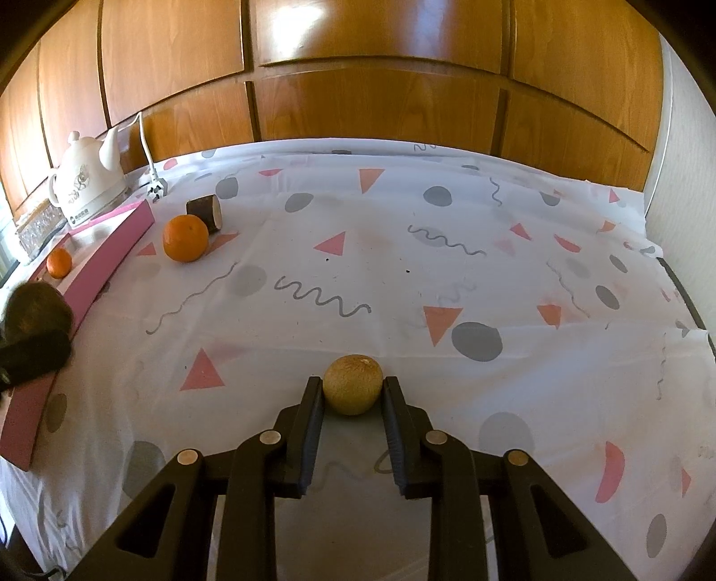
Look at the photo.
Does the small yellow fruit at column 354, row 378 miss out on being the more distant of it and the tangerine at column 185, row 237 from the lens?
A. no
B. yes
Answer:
B
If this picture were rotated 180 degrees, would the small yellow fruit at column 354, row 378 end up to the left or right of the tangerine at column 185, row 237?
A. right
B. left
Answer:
B
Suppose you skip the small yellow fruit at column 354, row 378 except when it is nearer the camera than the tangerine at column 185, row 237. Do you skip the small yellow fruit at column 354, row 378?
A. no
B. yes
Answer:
A
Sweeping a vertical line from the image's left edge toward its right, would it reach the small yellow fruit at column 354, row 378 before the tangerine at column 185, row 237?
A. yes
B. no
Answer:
B
